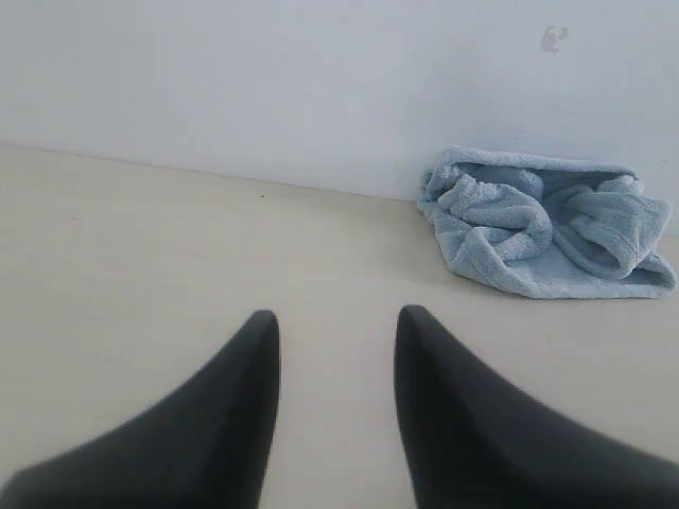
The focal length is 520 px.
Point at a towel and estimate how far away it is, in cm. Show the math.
Location: (536, 227)
Endpoints: (423, 214), (657, 239)
Apparent span = √((657 − 423)² + (239 − 214)²) = 235 px
Physical span ≈ 25.0 cm
Depth = focal length × physical span ÷ apparent span = 520 × 25.0 ÷ 235 = 55.3 cm
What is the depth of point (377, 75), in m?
0.628
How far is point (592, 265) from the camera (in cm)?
53.7
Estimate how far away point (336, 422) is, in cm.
34.9
